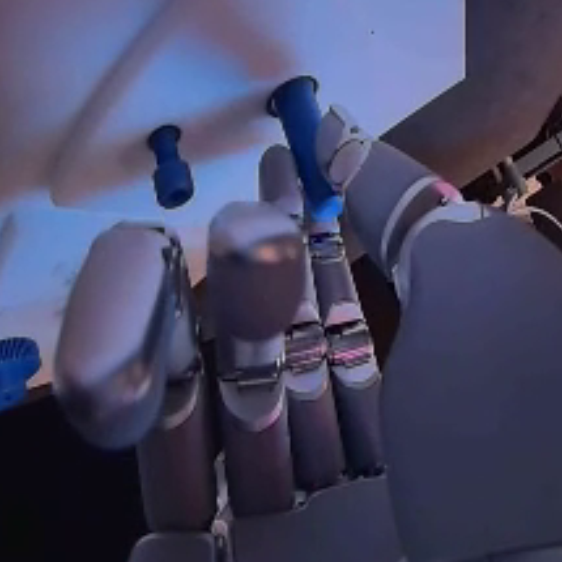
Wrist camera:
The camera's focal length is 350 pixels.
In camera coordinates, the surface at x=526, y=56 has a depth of 198mm.
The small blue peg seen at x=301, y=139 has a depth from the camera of 125mm.
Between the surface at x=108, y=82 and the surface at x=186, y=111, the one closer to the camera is the surface at x=108, y=82.
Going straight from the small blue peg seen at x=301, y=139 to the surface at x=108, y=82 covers 67mm.
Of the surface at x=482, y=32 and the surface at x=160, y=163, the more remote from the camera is the surface at x=482, y=32.
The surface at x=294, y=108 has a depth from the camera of 126mm.
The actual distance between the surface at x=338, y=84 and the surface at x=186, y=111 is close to 68mm.
